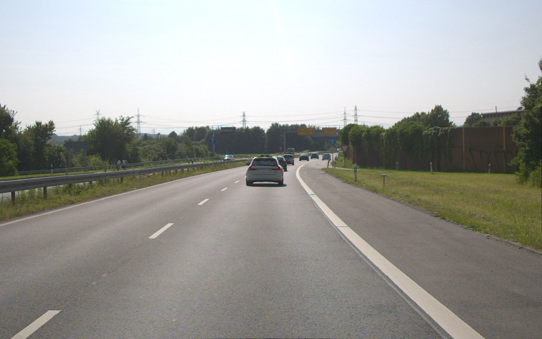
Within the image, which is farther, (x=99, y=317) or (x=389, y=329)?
(x=99, y=317)

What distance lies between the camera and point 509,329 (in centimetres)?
871

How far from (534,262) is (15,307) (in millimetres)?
7887

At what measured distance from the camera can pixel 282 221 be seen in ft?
75.1

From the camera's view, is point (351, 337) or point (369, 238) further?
point (369, 238)

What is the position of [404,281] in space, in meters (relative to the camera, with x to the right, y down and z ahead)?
(1.68, 1.43, 12.02)

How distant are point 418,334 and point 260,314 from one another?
1.75 m

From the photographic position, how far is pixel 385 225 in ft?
72.5

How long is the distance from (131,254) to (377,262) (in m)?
3.89

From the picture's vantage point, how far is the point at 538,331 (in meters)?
8.66

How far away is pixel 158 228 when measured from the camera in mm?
20375

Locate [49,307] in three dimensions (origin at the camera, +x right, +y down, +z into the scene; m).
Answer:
(-2.23, 1.42, 9.81)

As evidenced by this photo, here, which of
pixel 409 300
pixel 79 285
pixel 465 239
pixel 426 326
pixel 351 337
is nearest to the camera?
pixel 351 337

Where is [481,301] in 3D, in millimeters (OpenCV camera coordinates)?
(2284, 1448, 10391)

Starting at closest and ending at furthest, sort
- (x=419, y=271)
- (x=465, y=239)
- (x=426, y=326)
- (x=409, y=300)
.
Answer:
(x=426, y=326), (x=409, y=300), (x=419, y=271), (x=465, y=239)

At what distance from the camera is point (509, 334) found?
27.7ft

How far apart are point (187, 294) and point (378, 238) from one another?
7.92 metres

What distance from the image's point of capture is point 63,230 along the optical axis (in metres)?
19.9

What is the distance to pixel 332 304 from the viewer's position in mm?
10136

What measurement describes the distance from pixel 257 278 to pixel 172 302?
226 centimetres

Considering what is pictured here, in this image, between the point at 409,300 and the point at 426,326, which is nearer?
the point at 426,326

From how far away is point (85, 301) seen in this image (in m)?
10.3

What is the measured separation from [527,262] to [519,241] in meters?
2.42
